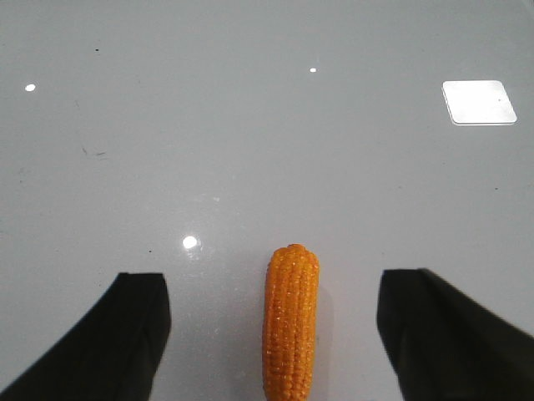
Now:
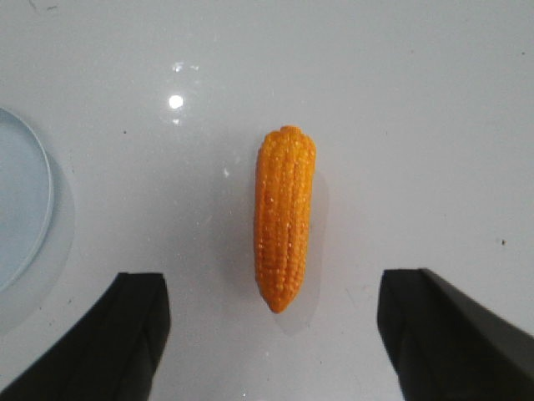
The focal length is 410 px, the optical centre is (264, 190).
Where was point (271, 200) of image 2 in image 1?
[279, 307]
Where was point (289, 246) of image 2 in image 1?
[295, 351]
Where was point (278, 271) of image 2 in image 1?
[285, 377]
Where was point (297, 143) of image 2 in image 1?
[302, 257]
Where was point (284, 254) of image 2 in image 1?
[290, 360]
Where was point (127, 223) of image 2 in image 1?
hidden
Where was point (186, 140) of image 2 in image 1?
[203, 258]
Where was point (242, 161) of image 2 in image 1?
[252, 277]
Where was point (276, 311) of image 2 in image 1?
out of view
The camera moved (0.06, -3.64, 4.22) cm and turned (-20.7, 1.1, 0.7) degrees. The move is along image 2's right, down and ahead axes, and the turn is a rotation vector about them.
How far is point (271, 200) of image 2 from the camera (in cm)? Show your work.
In image 1: (279, 307)
Lens distortion: small
Corrected for the turn = (279, 307) rotated by (20.7, -1.1, -0.7) degrees = (271, 156)
Shift in y = 156 - 200 = -44 px
Pixels from centre = 156 - 190 = -34 px
Depth = (focal length × move down - pixels from centre × move ahead) / shift = (410 × (-3.64) - (-34) × 4.22) / (-44) = (-1492.4 - (-143.48)) / (-44) = -1348.92 / (-44) = 30.7 cm
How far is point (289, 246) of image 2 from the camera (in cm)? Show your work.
In image 1: (295, 351)
Lens distortion: small
Corrected for the turn = (295, 351) rotated by (20.7, -1.1, -0.7) degrees = (286, 195)
Shift in y = 195 - 246 = -51 px
Pixels from centre = 195 - 190 = 5 px
Depth = (focal length × move down - pixels from centre × move ahead) / shift = (410 × (-3.64) - 5 × 4.22) / (-51) = (-1492.4 - 21.1) / (-51) = -1513.5 / (-51) = 29.7 cm
